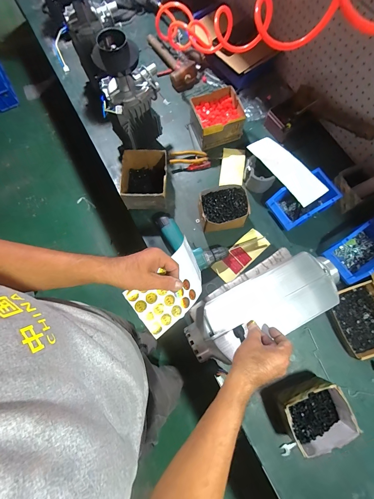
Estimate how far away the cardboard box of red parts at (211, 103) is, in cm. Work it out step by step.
Edge pixels: (207, 93), (225, 145)
True size ~ 18.4 cm
Size in pixels = sqrt((225 - 207)**2 + (145 - 93)**2) = 55 px
Focal length ~ 240 px
Depth = focal length * true size / size in pixels = 240 * 18.4 / 55 = 80.3 cm
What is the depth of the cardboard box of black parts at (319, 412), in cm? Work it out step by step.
Edge pixels: (301, 382), (332, 451)
True size ~ 18.4 cm
Size in pixels = sqrt((332 - 301)**2 + (451 - 382)**2) = 76 px
Depth = focal length * true size / size in pixels = 240 * 18.4 / 76 = 58.1 cm
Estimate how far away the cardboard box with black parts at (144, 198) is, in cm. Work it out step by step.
Edge pixels: (143, 149), (143, 210)
True size ~ 18.8 cm
Size in pixels = 210 - 149 = 61 px
Depth = focal length * true size / size in pixels = 240 * 18.8 / 61 = 74.0 cm
